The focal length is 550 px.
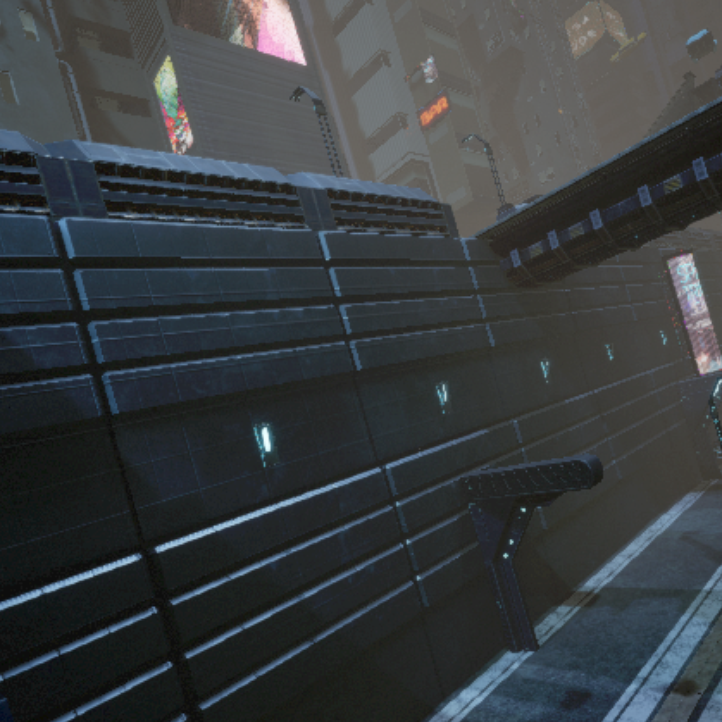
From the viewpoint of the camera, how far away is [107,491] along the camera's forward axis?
29.6ft

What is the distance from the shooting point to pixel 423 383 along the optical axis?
15313 millimetres

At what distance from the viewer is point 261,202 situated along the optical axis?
1384cm

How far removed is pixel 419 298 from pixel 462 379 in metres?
2.73

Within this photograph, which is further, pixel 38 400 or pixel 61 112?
pixel 61 112

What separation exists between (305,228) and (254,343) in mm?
4085

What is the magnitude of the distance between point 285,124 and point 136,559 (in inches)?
1056

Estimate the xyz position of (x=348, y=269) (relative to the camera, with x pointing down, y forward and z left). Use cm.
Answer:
(-220, 1427, 34)

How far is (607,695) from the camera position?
11.2 m

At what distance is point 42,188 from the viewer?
10144mm

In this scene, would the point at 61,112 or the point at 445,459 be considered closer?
the point at 445,459

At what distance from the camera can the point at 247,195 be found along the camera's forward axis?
13350 millimetres

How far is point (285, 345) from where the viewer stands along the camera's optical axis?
1232 centimetres

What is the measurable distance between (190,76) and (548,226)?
747 inches

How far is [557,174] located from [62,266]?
63864 millimetres

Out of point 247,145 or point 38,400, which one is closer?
point 38,400

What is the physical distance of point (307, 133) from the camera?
3167 centimetres

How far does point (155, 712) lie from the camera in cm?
823

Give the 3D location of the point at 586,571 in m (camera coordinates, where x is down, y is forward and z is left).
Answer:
(7.24, 18.34, -7.67)

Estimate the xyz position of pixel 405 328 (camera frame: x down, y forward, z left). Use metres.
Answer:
(-0.79, 15.18, -1.18)

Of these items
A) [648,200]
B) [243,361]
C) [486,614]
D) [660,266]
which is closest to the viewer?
[243,361]

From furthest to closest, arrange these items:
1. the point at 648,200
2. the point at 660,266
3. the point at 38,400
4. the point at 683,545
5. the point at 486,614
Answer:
the point at 660,266, the point at 683,545, the point at 648,200, the point at 486,614, the point at 38,400

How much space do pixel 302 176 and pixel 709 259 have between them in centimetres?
3176
